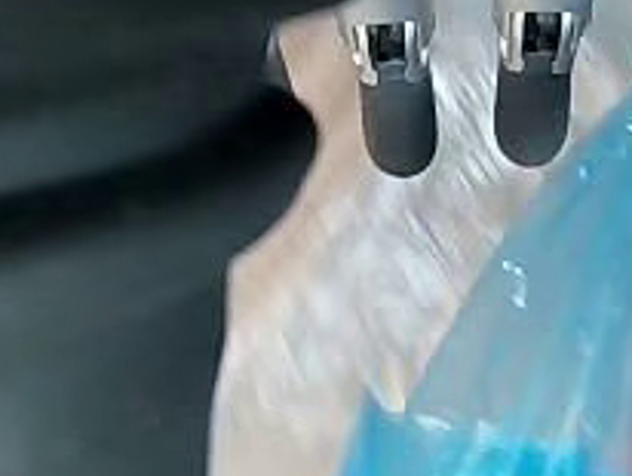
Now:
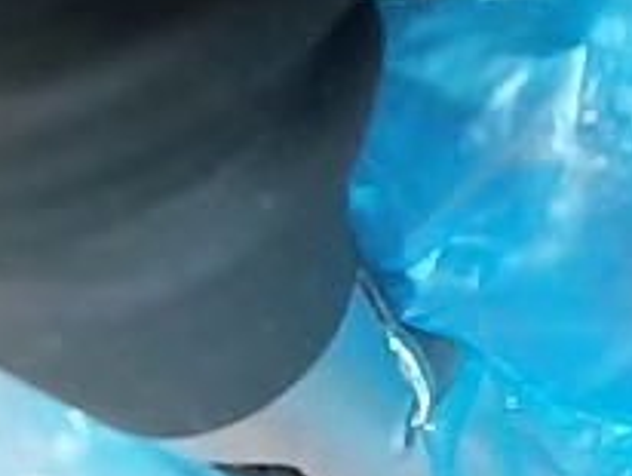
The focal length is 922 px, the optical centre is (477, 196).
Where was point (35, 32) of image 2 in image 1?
on the gripper
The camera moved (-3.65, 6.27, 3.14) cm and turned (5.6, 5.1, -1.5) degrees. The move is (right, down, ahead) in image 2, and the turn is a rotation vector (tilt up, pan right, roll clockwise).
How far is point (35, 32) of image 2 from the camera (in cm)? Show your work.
Match in image 1: it moves with the camera, so can't triangulate
Depth by eye ≈ 5.2 cm
